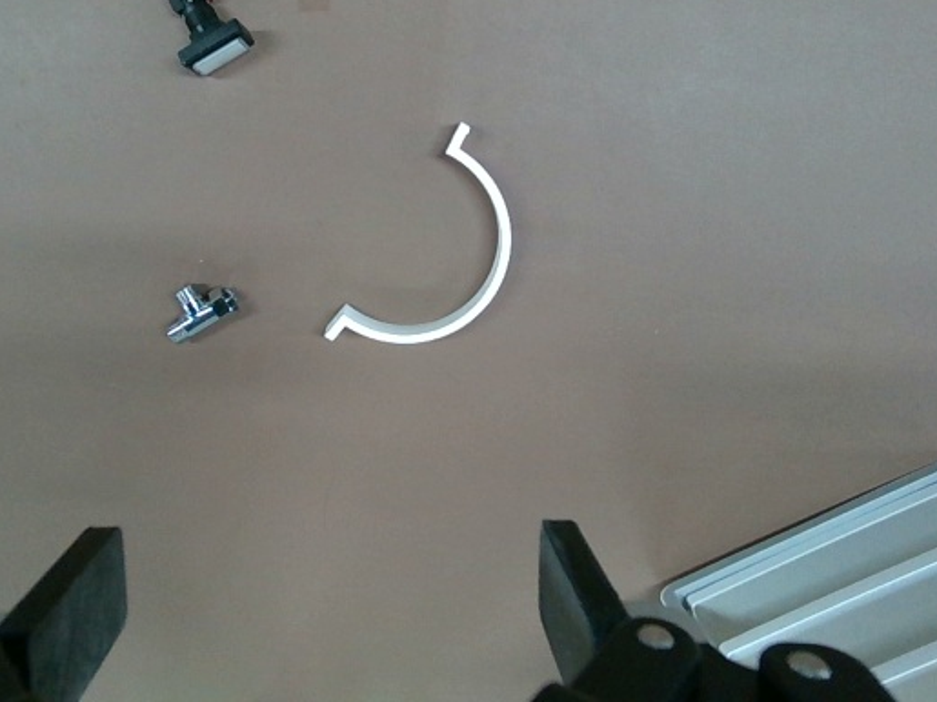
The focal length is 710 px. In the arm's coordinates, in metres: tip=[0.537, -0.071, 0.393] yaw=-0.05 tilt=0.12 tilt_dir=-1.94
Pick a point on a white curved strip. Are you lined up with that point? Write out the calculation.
White curved strip: pixel (397, 333)
Spot straight below the gripper: (386, 252)
Error right in the picture ≈ 0.008 m
Error up in the picture ≈ -0.062 m
Picture right, in the arm's axes = (cos(yaw), sin(yaw)) = (cos(-0.05), sin(-0.05)) = (0.999, -0.050)
Picture up, in the arm's axes = (-sin(yaw), cos(yaw)) = (0.050, 0.999)
Move = error right · picture right + error up · picture up = 0.008 · (0.999, -0.050) + (-0.062) · (0.050, 0.999) = (0.005, -0.062) m
Target = tip + move = (0.537, -0.071) + (0.005, -0.062) = (0.542, -0.133) m
Distance to move = √(0.005² + (-0.062)²) = 0.062 m
Lined up (within 0.02 m)? 0.062 ≥ 0.02, so no
